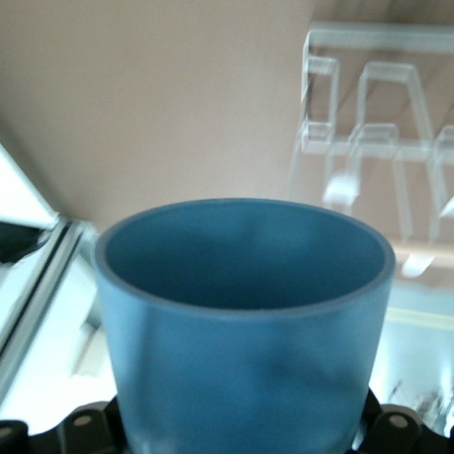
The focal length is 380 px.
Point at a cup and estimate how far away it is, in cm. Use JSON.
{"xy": [243, 323], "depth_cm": 7.3}
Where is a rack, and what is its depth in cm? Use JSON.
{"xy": [431, 143], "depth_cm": 39.8}
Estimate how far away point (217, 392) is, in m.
0.080
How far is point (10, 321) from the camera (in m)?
0.598
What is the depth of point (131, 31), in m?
0.338
